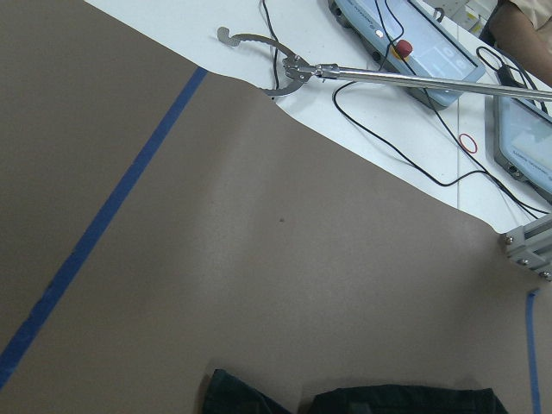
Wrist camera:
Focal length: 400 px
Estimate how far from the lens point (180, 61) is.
About 37.2 centimetres from the camera.

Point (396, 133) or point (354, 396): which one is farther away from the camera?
The farther one is point (396, 133).

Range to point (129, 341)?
Its depth is about 24.5 centimetres.

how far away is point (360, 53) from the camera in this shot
The depth is 70.3 centimetres.

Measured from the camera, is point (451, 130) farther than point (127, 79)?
yes

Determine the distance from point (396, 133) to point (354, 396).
roughly 46.0 centimetres

